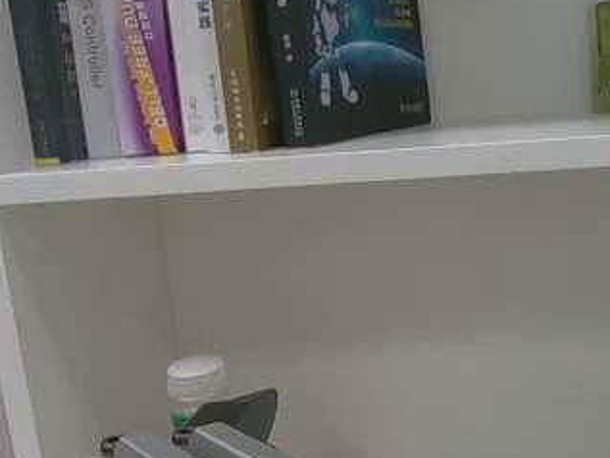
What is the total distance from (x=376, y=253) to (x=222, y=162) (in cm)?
27.2

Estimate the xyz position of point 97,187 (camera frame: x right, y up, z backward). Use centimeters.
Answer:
(-12.2, 2.5, -47.7)

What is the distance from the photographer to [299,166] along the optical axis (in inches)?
17.61

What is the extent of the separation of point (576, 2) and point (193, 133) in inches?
13.39

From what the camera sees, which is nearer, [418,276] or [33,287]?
[33,287]

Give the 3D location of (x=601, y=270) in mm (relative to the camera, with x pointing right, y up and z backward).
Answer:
(267, -38, -654)

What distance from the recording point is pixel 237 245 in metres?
0.722

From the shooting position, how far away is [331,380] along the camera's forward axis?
2.394 ft

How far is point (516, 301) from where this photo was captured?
67.6 cm

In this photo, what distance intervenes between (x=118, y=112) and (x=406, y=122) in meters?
0.219

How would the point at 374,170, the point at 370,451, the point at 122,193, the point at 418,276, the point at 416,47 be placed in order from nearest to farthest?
the point at 374,170 → the point at 122,193 → the point at 416,47 → the point at 418,276 → the point at 370,451

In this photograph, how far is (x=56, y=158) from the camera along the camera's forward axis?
541 mm

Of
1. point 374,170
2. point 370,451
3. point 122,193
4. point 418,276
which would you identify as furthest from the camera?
point 370,451

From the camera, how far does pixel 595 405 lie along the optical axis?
68.0cm

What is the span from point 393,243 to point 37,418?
1.060 ft

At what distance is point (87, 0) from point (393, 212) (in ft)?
0.997

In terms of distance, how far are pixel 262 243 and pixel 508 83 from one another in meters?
0.267

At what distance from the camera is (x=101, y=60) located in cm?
54.0

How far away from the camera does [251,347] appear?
0.740 metres

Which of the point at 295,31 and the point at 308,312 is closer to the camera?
the point at 295,31

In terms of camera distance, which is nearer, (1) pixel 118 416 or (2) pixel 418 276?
(1) pixel 118 416

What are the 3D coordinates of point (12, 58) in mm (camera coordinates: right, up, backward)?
(-187, 110, -523)

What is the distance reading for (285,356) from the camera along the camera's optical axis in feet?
2.409
